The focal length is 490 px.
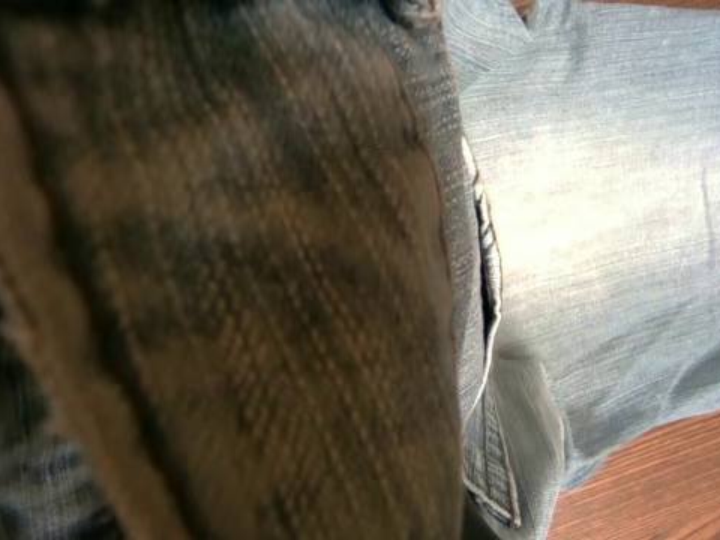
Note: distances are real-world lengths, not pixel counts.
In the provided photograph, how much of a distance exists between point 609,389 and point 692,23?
0.225 m

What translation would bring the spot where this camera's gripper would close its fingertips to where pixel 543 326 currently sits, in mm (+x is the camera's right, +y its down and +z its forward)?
(112, 1, 204)

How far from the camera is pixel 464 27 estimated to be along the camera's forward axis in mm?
257

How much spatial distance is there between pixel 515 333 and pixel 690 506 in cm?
18.8

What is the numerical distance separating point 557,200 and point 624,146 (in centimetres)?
5.0

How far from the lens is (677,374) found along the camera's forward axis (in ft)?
1.022

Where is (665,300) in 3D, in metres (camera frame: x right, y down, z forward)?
(0.194, 0.020, 0.298)

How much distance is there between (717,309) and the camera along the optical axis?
303 millimetres

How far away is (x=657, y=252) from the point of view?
0.292 m

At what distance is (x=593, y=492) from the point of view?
0.318m

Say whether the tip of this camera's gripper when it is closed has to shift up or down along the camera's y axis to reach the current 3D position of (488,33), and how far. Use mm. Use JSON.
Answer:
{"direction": "up", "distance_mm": 162}

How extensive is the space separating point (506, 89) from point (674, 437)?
10.09 inches

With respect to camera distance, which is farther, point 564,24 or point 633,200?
point 633,200

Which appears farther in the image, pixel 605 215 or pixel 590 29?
pixel 605 215

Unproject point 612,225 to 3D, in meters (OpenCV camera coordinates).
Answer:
(0.153, -0.027, 0.287)

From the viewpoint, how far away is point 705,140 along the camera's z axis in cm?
28.1

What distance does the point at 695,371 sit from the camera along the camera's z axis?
0.312 m

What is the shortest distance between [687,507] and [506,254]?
0.759ft

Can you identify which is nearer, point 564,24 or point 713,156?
point 564,24

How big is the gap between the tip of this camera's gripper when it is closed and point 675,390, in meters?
0.305

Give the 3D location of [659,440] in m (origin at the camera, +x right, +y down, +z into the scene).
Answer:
(0.202, 0.115, 0.317)

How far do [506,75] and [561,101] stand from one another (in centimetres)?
3.6

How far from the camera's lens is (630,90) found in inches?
10.74

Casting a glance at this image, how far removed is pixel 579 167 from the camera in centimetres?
27.9
